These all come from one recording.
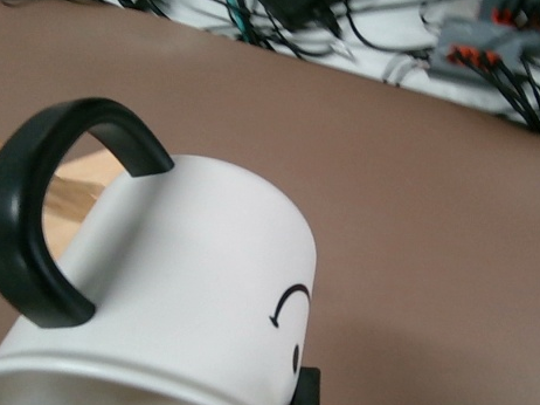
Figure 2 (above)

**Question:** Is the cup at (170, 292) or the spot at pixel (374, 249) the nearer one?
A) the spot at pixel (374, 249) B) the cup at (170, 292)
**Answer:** B) the cup at (170, 292)

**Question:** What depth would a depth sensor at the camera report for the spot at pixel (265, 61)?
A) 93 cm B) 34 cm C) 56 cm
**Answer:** C) 56 cm

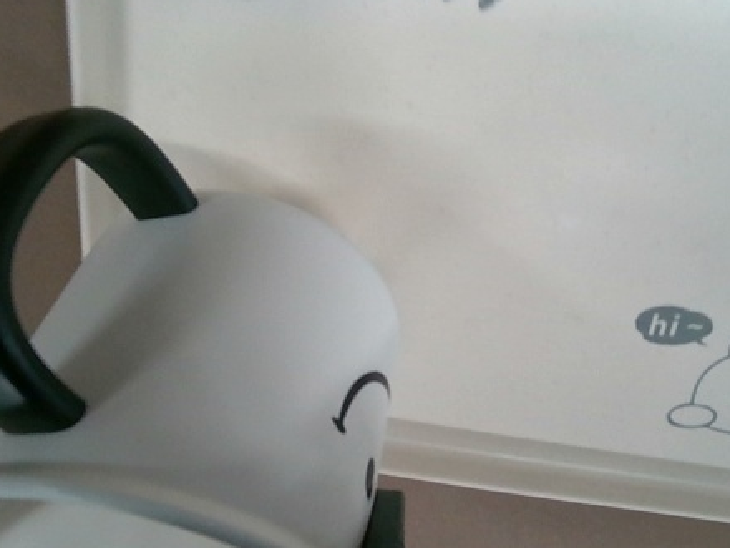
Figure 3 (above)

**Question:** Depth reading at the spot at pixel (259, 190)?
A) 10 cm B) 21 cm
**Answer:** B) 21 cm

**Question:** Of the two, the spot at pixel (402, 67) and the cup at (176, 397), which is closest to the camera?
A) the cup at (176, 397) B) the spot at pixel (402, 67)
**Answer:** A) the cup at (176, 397)

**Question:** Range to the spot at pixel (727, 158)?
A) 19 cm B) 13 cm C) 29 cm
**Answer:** A) 19 cm

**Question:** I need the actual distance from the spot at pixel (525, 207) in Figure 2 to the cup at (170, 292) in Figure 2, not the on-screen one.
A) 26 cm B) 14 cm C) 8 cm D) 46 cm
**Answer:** D) 46 cm

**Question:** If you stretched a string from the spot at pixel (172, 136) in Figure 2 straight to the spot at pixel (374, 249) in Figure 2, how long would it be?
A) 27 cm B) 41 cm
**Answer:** A) 27 cm

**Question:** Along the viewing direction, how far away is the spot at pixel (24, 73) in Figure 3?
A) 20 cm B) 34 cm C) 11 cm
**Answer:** A) 20 cm

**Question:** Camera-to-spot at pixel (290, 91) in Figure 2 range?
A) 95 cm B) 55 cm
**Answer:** B) 55 cm

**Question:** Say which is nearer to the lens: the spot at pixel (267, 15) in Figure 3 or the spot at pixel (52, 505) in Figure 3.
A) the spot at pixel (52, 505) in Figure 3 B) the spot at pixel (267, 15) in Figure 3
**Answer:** A) the spot at pixel (52, 505) in Figure 3

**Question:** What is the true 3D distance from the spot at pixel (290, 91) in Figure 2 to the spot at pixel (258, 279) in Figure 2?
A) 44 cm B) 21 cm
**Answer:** A) 44 cm

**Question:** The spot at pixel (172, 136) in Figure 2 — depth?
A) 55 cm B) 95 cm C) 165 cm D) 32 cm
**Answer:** A) 55 cm

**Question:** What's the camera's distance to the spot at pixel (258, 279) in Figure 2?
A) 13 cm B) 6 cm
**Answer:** A) 13 cm

